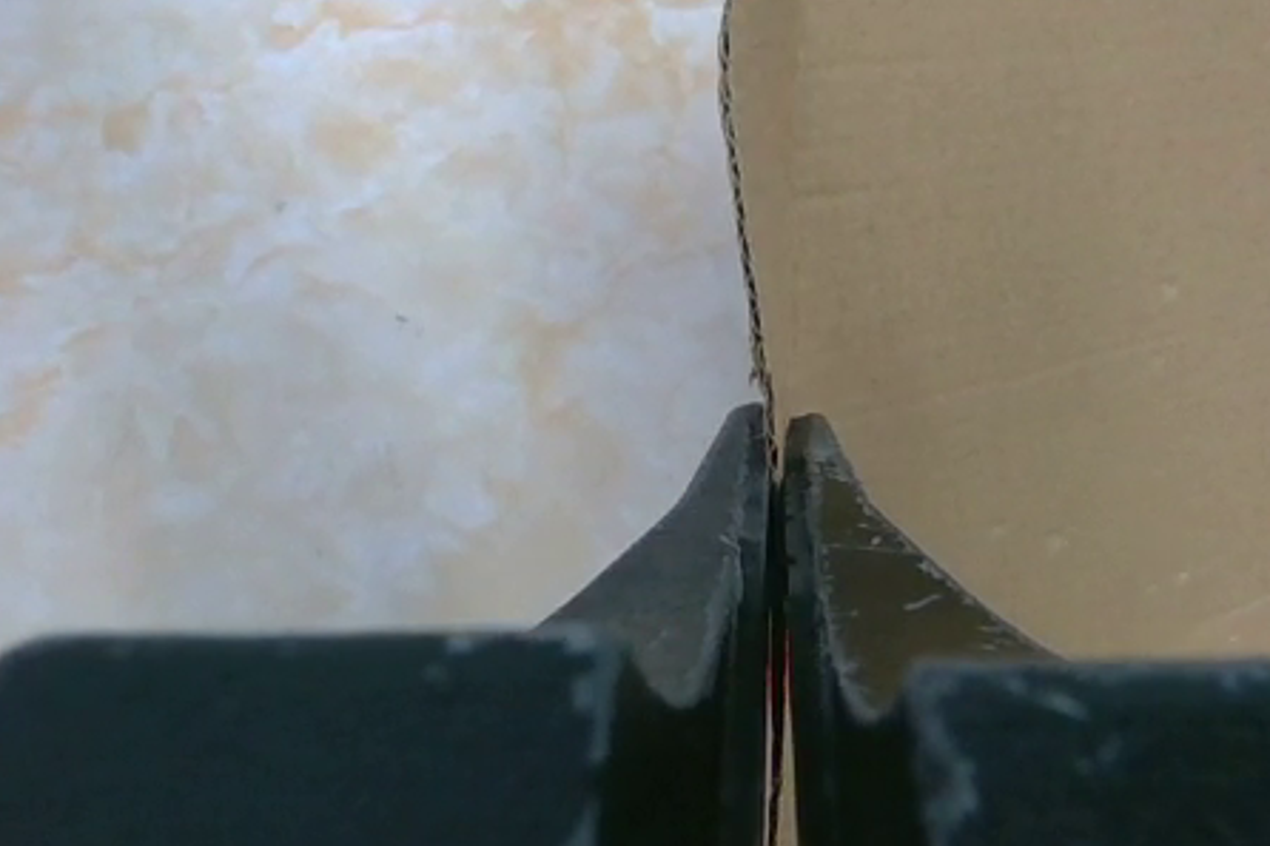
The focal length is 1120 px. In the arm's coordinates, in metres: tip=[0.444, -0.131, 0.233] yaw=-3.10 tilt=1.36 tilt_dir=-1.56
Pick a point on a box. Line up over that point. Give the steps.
Box: pixel (1205, 7)
Spot straight below the gripper: (708, 692)
Gap right in the picture ~ 0.073 m
Gap up in the picture ~ 0.084 m
Picture right, in the arm's axes = (cos(yaw), sin(yaw)) = (cos(-3.10), sin(-3.10)) = (-0.999, -0.042)
Picture up, in the arm's axes = (-sin(yaw), cos(yaw)) = (0.042, -0.999)
Move = gap right * picture right + gap up * picture up = 0.073 * (-0.999, -0.042) + 0.084 * (0.042, -0.999) = (-0.069, -0.087) m
New position = tip + move = (0.444, -0.131) + (-0.069, -0.087) = (0.375, -0.218) m
Distance to move = sqrt((-0.069)**2 + (-0.087)**2) = 0.111 m
Lined up before moving (within 0.02 m)? 0.111 >= 0.02, so no
